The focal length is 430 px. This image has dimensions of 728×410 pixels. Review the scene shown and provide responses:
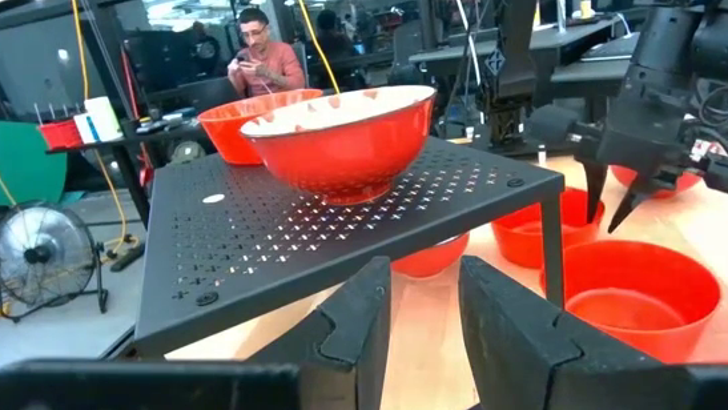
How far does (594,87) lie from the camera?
104.3cm

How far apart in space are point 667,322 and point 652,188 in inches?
4.73

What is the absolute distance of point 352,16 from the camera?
8.434ft

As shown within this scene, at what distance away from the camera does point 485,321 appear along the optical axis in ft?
0.27

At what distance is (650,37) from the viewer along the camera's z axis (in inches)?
13.12

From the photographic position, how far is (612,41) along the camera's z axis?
1349 mm

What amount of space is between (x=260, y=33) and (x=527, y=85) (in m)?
1.70

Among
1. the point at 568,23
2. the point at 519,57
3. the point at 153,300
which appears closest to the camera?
the point at 153,300

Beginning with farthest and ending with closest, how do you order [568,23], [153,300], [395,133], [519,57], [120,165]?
[120,165] → [568,23] → [519,57] → [395,133] → [153,300]

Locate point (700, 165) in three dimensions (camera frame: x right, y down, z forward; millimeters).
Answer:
(287, -33, 348)

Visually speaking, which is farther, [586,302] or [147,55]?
[147,55]

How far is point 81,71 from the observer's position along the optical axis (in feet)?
8.21

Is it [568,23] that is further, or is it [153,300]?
[568,23]

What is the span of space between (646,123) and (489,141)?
40.4cm

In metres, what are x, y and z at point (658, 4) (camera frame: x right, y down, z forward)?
(0.235, -0.160, 0.325)

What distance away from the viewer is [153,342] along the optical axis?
17.7 cm

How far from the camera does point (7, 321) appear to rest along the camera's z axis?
1946mm

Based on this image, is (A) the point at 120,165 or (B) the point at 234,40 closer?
(A) the point at 120,165

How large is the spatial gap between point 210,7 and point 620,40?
2.07 metres

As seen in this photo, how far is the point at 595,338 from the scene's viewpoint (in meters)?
0.06

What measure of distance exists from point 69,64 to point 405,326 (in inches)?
112.23

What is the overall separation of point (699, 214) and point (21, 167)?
101.89 inches

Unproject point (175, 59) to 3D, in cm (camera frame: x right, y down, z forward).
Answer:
(-103.9, -80.5, 241.9)
